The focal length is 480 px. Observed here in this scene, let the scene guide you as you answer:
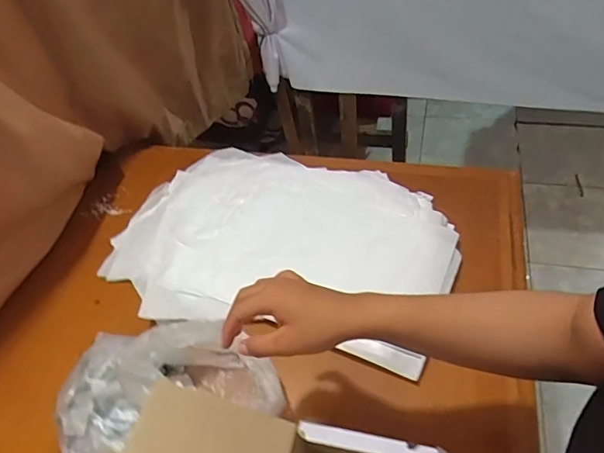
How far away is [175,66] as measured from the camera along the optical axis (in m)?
1.05

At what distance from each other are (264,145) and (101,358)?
153.1 centimetres

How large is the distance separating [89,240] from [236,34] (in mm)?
610

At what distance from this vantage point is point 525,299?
410 mm

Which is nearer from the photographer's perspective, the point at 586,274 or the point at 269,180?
the point at 269,180

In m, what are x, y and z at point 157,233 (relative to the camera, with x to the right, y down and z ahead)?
(-0.235, 0.012, 0.788)

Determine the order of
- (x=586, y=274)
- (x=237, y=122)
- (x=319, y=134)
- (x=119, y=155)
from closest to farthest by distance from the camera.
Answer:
(x=119, y=155) → (x=586, y=274) → (x=319, y=134) → (x=237, y=122)

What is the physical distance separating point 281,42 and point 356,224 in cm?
55.8

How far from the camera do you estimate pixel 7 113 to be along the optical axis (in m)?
0.64

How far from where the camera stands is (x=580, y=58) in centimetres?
102.8

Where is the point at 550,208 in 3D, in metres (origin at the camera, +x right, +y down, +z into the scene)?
(0.933, -0.068, 1.743)

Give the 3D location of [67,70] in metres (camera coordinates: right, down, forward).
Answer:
(-0.392, -0.260, 0.819)

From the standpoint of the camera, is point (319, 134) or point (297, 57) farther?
point (319, 134)

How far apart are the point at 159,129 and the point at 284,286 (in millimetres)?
712

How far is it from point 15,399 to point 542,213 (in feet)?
5.47

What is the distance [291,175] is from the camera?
0.84 metres

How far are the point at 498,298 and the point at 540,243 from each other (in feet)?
4.46

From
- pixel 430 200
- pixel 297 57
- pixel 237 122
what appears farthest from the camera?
pixel 237 122

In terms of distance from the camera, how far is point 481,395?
564 mm

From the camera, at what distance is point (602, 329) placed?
1.103ft

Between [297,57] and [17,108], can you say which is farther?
[297,57]

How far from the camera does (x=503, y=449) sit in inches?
21.68

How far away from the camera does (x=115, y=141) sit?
953 mm
